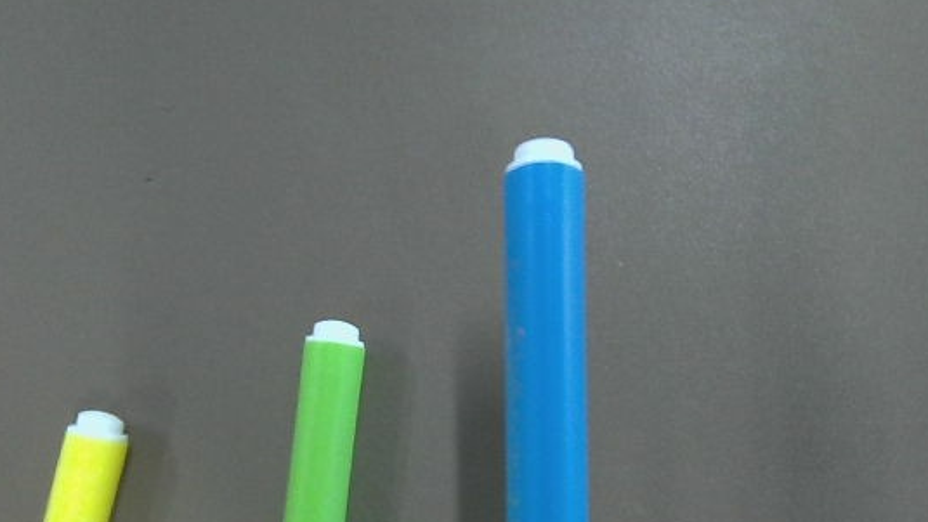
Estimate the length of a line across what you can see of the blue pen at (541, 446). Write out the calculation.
True size ≈ 1.5 cm
Endpoints: (506, 447), (586, 446)
Apparent size = √((586 - 506)² + (447 - 446)²) = 80 px
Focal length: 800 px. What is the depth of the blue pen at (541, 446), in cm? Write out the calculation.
Distance from the camera = focal length × true size / apparent size = 800 × 1.5 / 80 = 15.0 cm
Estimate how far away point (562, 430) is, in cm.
14.4
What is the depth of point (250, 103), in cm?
23.1
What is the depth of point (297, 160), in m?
0.227
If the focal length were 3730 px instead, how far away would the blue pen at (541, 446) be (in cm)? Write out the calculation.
Distance from the camera = focal length × true size / apparent size = 3730 × 1.5 / 80 = 69.9 cm
